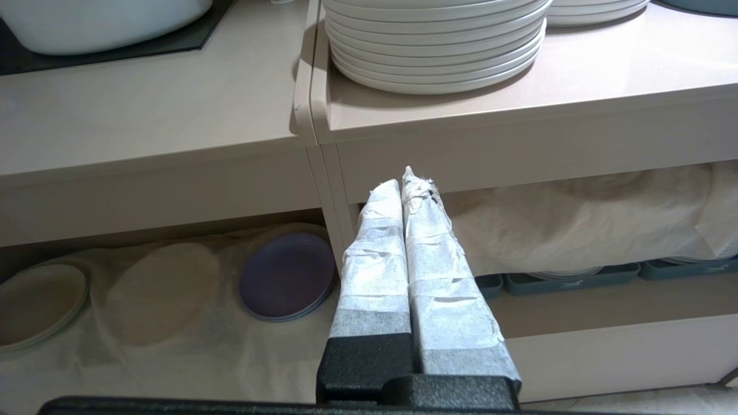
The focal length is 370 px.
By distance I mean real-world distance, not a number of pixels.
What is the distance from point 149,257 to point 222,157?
1.984 ft

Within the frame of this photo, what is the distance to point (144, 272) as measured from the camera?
794 mm

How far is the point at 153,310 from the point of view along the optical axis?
730 millimetres

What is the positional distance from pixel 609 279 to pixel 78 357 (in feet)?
3.359

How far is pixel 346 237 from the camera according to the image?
0.452 meters

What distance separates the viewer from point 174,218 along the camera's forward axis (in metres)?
0.418

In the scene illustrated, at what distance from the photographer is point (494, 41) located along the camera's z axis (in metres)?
0.329

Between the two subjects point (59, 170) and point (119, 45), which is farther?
point (119, 45)

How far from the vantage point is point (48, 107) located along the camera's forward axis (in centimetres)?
44.5

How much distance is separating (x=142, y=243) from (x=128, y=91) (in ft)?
1.813

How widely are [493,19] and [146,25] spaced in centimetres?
52.1

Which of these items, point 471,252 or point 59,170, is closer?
point 59,170

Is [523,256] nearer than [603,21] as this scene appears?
No

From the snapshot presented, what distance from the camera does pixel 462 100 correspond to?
0.355 meters

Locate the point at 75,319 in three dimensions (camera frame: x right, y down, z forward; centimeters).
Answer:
(-58.6, 21.7, 73.6)

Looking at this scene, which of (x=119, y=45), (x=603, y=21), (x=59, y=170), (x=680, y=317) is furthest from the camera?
(x=680, y=317)

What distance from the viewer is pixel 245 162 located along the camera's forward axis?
36.2cm

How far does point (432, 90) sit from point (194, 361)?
635 mm

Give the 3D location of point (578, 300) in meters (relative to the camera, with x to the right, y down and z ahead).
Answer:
(0.401, 0.175, 0.714)

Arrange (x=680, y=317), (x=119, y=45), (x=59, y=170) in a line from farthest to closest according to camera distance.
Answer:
(x=680, y=317) → (x=119, y=45) → (x=59, y=170)

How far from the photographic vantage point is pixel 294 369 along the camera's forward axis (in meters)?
0.689

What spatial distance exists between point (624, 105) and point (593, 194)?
0.937ft

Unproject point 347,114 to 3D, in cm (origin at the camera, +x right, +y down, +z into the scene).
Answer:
(-2.2, -9.1, 35.8)
